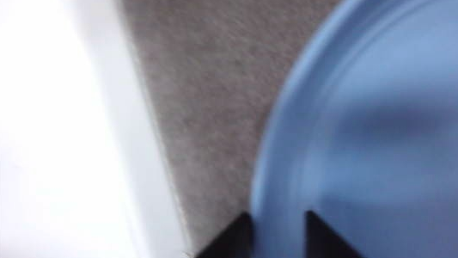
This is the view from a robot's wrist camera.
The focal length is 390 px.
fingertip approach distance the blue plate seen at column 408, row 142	19 mm
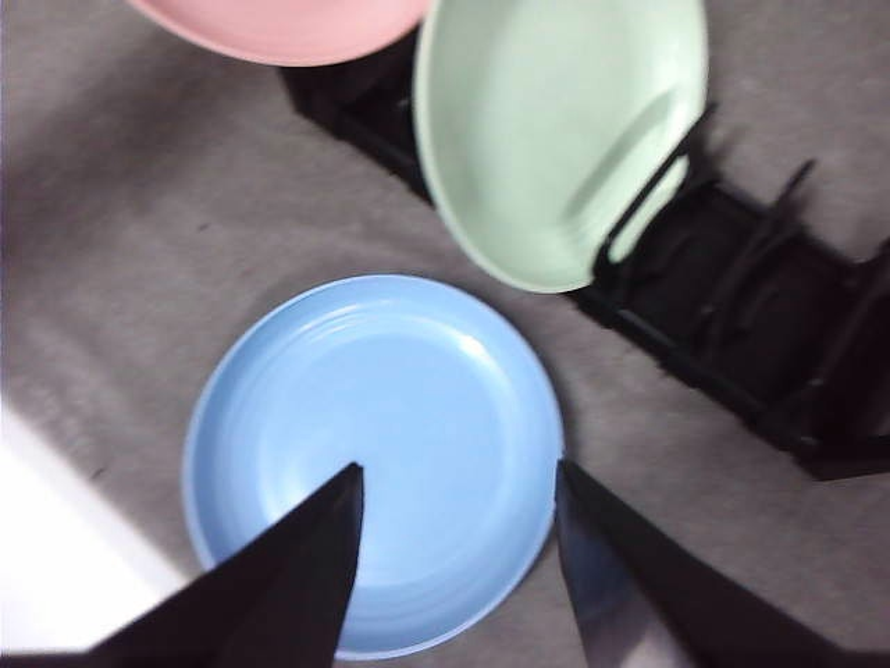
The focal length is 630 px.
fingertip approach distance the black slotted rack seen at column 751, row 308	241 mm
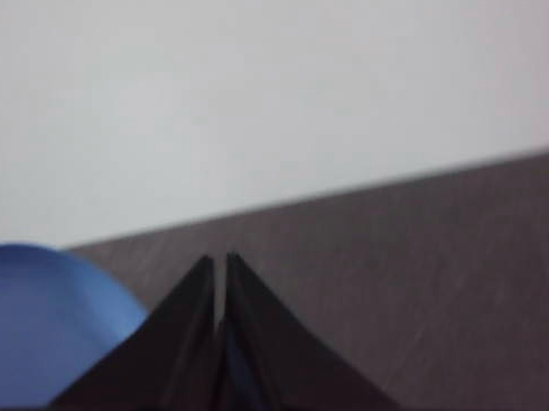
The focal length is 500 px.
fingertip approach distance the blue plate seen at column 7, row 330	169 mm
